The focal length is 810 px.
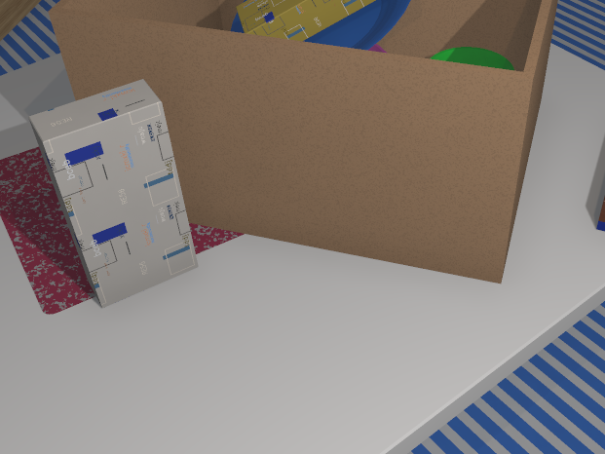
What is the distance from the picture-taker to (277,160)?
71.9cm

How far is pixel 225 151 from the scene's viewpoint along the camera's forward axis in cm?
73.3

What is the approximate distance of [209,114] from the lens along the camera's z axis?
0.71 m

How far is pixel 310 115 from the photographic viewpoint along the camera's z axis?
67.2 cm

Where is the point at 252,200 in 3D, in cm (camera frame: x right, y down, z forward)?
(-4.6, -2.5, 76.4)

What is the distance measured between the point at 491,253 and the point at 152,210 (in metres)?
0.30

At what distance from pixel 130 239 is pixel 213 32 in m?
0.19

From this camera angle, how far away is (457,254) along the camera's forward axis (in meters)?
0.72

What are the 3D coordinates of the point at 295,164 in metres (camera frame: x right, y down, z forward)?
(-0.006, -0.055, 0.715)

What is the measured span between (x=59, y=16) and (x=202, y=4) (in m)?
0.28

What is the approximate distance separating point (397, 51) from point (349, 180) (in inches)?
11.71

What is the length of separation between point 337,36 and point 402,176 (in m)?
0.18

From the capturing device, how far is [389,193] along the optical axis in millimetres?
701

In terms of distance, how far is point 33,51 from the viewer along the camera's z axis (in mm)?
2493

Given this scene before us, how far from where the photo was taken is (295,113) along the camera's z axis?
67.6 centimetres

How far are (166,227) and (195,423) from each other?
0.17 m

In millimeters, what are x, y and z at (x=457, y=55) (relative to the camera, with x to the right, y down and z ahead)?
(165, -184, 860)

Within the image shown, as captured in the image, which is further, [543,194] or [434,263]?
[543,194]

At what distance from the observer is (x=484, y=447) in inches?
56.15
